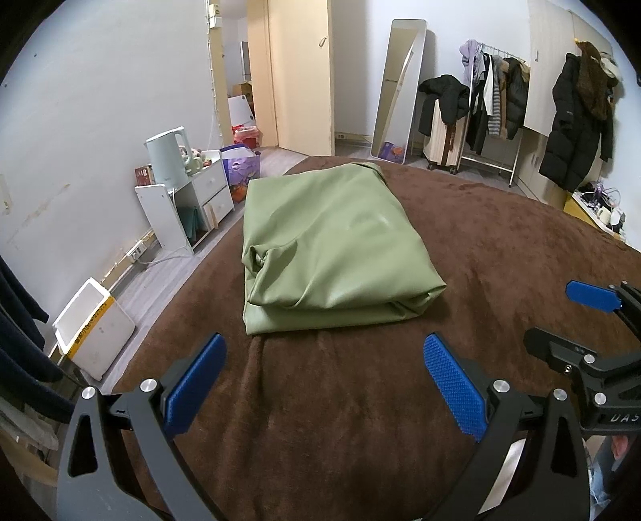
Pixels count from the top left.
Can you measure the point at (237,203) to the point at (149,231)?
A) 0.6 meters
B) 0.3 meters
A

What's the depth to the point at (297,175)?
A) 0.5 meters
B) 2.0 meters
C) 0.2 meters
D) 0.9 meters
A

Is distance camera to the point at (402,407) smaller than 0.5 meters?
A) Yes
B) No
A

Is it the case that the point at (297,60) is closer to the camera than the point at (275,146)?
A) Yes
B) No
A

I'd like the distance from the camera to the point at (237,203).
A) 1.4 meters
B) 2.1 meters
A

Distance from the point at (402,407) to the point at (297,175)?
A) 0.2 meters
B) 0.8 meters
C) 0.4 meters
C

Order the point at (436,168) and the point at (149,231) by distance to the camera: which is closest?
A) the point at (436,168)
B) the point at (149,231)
B

